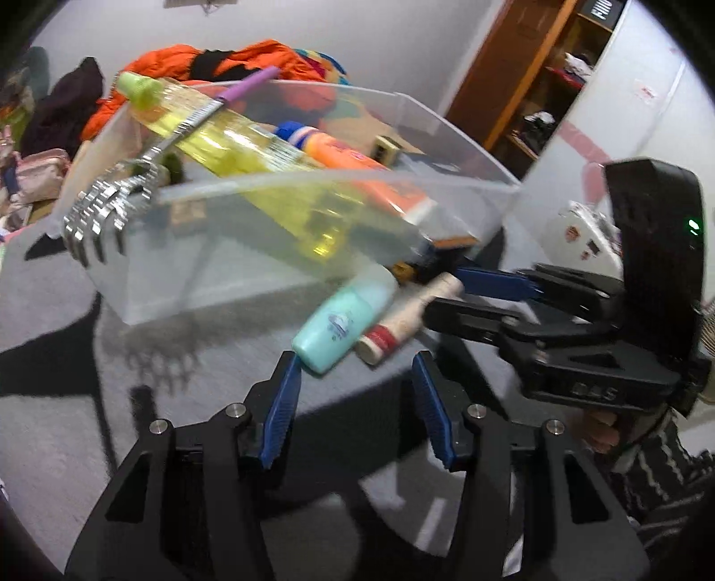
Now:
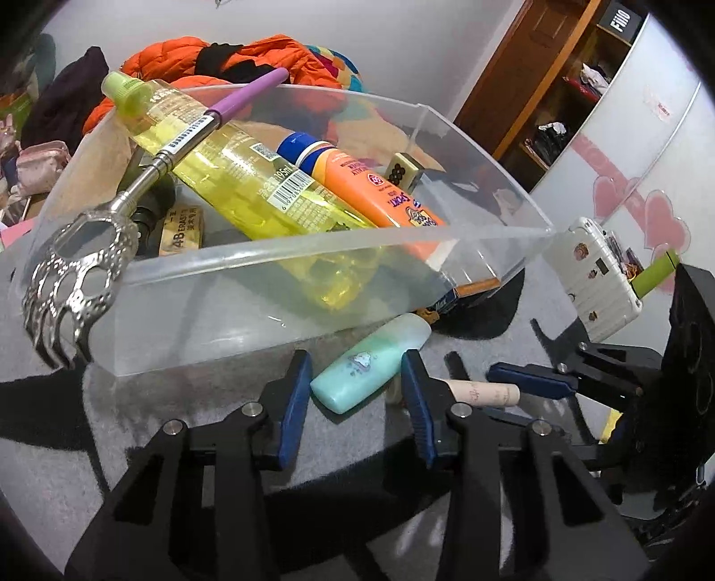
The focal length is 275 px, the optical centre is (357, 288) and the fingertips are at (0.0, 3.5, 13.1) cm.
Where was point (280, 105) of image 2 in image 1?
[274, 101]
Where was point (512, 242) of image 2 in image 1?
[486, 203]
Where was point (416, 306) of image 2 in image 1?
[394, 261]
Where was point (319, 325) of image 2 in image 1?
[310, 275]
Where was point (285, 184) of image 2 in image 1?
[279, 154]
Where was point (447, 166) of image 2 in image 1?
[428, 151]
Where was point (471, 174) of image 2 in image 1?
[447, 152]
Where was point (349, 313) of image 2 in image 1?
[336, 264]
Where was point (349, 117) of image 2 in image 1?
[338, 117]
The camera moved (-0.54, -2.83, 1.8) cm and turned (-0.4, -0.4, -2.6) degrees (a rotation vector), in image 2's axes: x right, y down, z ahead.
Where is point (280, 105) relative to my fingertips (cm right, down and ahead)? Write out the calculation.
Same point in image 1: (274, 101)
Lens distortion: too large to triangulate
Depth: about 15.6 cm
Right of the camera: about -5.4 cm
Down from the camera: about -12.8 cm
From the fingertips = (right, down, depth) - fingertips = (-5.4, -12.8, 15.6) - (0.0, 3.5, 13.1) = (-5.4, -16.3, 2.5) cm
Between the fingers? no
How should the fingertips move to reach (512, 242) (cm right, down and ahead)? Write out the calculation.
Same point in image 1: (486, 203)
Lens distortion: too large to triangulate
Depth: about 12.1 cm
Right of the camera: about 7.8 cm
Down from the camera: about -2.3 cm
From the fingertips = (right, down, depth) - fingertips = (7.8, -2.3, 12.1) - (0.0, 3.5, 13.1) = (7.8, -5.8, -1.0) cm
Between the fingers? no
